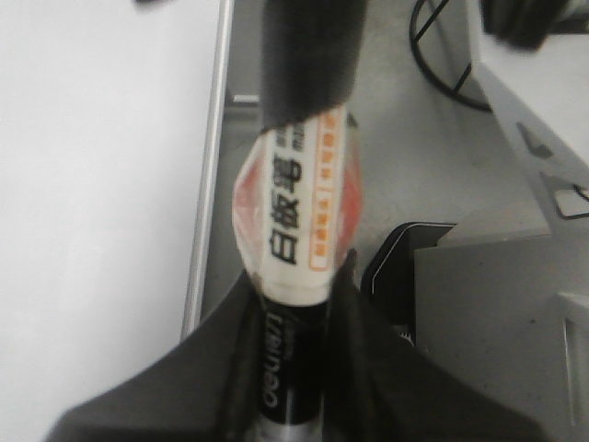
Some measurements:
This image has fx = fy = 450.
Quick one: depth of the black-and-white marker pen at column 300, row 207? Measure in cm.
About 8.8 cm.
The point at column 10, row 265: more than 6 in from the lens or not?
Yes.
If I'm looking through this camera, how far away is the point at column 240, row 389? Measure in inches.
About 3.0 in.
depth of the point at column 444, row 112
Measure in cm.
About 115.1 cm.
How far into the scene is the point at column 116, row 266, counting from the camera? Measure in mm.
About 343 mm.
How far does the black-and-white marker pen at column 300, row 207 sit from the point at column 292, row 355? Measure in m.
About 0.035 m.
